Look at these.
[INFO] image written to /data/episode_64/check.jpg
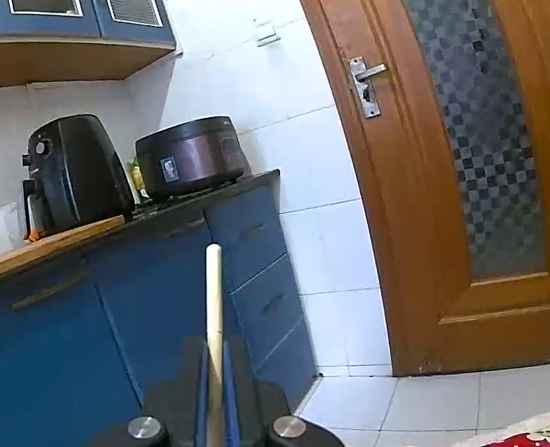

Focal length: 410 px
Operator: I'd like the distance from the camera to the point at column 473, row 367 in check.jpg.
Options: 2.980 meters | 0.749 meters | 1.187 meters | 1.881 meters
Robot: 1.187 meters
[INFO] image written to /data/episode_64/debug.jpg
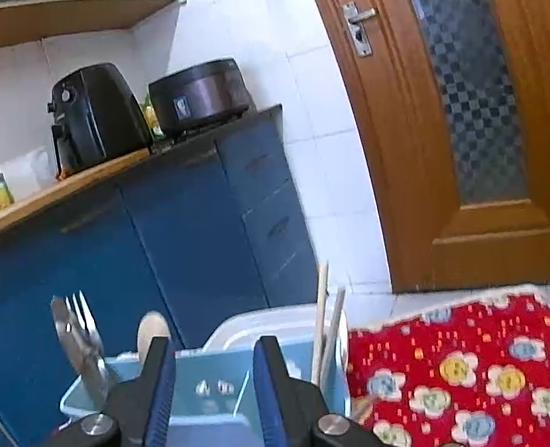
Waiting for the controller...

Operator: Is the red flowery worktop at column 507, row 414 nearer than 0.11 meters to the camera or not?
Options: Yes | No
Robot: No
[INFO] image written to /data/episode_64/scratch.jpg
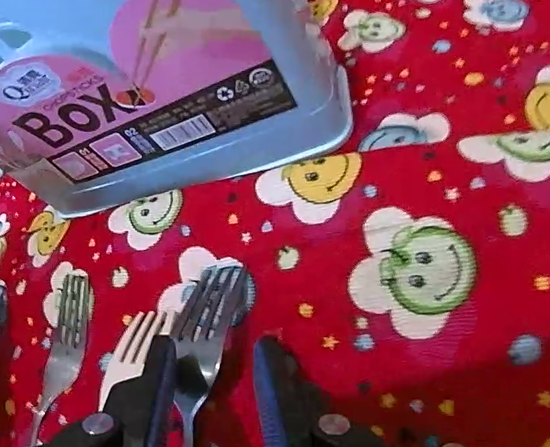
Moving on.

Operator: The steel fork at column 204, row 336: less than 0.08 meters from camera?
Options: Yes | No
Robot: No
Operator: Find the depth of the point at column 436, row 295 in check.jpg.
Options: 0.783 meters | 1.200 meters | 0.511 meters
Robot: 1.200 meters
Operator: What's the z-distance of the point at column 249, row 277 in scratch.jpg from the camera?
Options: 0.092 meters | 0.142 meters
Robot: 0.142 meters
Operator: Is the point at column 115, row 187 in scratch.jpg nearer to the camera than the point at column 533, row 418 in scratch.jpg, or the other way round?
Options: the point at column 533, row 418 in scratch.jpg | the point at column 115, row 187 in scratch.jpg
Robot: the point at column 533, row 418 in scratch.jpg
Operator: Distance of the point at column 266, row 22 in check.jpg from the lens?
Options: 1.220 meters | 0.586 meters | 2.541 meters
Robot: 1.220 meters
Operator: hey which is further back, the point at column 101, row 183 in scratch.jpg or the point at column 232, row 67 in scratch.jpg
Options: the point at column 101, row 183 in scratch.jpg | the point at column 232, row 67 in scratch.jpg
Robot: the point at column 101, row 183 in scratch.jpg
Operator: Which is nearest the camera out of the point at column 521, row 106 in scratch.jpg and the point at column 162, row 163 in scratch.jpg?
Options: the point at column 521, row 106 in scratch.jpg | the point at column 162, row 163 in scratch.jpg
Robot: the point at column 521, row 106 in scratch.jpg
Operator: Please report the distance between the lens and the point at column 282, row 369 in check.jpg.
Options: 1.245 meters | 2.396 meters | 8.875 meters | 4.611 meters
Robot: 1.245 meters
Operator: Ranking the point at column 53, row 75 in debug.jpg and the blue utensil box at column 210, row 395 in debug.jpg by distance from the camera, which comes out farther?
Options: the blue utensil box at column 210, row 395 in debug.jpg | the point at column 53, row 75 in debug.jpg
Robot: the point at column 53, row 75 in debug.jpg
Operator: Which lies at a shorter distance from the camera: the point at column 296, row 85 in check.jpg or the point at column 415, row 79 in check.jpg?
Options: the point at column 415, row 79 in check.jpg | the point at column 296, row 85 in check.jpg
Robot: the point at column 415, row 79 in check.jpg
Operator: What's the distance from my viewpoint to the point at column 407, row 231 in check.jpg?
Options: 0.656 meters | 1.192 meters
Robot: 1.192 meters
